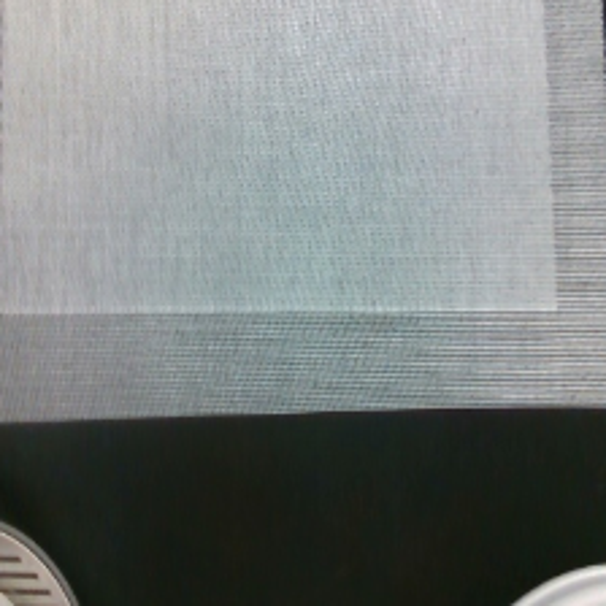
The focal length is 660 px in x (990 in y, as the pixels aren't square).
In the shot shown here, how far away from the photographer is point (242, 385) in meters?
0.41

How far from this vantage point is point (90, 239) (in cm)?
40.6

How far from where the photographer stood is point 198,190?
1.366 feet

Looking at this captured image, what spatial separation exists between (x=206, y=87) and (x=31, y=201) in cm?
11.5

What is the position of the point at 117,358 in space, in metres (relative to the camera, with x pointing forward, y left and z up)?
(0.401, 0.117, -0.022)

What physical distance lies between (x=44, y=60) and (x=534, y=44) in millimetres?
318

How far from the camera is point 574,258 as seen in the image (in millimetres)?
445

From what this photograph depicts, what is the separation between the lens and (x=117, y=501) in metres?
0.39

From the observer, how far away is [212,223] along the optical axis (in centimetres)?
41.6

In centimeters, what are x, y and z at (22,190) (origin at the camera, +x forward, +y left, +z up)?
(40.3, 17.4, 4.5)

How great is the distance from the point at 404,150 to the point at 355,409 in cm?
11.8

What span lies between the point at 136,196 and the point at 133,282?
3.6cm

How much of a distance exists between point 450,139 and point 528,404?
0.13 m

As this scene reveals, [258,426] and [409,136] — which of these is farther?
[409,136]

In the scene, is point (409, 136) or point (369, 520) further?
point (409, 136)

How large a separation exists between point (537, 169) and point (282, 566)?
0.789ft

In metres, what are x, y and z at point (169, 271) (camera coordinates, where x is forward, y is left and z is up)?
(0.410, 0.089, 0.013)

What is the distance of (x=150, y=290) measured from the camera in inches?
16.04

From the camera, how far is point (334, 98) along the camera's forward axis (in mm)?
433

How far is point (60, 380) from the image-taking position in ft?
1.30
